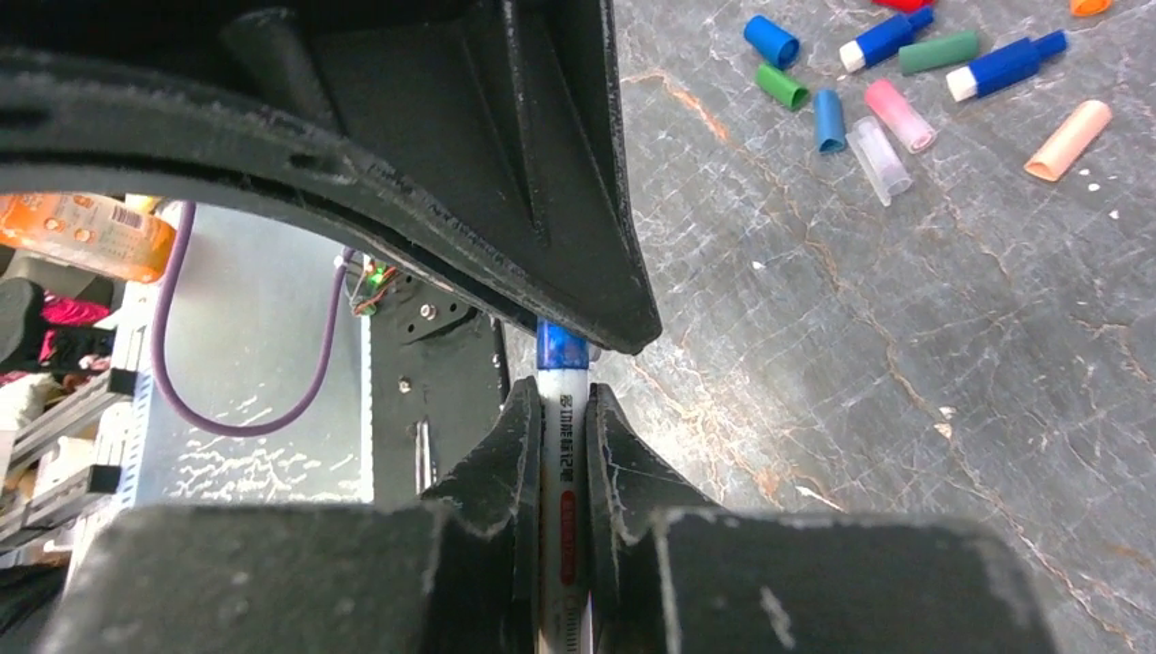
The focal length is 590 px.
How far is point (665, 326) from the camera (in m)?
0.31
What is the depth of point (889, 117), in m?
0.27
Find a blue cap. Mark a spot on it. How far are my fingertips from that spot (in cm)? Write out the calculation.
Where the fingertips would meet: at (568, 395), depth ≈ 15.0 cm
Blue cap: at (829, 108), depth ≈ 28.7 cm
Ahead = object depth - fingertip depth = 28.7 - 15.0 = 13.7 cm
Right of the fingertips ≈ 12.6 cm
Down from the fingertips ≈ -12.5 cm
Distance = √(ahead² + right² + down²) = √(13.7² + 12.6² + (-12.5)²) = 22.4 cm
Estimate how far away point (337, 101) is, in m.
0.09
